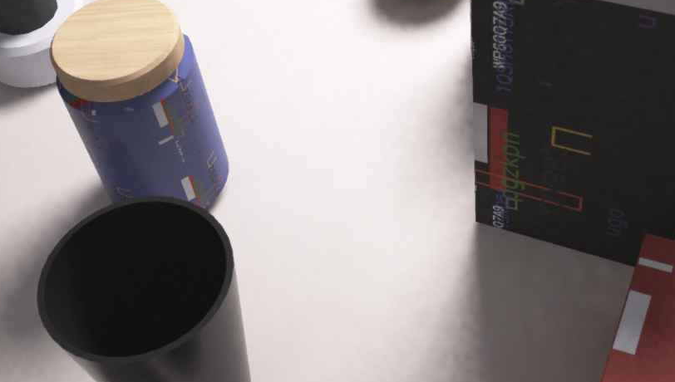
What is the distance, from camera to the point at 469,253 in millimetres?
531

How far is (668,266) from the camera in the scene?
0.43m

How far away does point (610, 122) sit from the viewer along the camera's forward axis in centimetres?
44.1

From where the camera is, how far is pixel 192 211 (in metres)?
0.44

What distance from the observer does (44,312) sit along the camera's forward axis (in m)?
0.41

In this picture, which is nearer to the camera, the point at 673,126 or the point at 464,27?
the point at 673,126

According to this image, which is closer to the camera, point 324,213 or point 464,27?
point 324,213

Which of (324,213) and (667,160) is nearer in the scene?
(667,160)

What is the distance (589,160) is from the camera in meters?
0.47

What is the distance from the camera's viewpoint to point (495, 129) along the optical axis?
0.48 m

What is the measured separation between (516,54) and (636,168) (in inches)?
3.09

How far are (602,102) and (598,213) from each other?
0.253ft

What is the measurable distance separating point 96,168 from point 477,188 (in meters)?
0.20

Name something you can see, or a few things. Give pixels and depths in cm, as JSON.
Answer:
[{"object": "cup", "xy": [147, 297], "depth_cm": 48.2}, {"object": "jar", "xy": [140, 100], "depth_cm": 49.0}]

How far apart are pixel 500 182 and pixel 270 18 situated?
22.8 centimetres

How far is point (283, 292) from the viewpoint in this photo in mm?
530

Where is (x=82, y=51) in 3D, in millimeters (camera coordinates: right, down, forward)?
(-124, -68, 492)

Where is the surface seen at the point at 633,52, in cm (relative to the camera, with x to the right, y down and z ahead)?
(11.8, -5.5, 40.5)
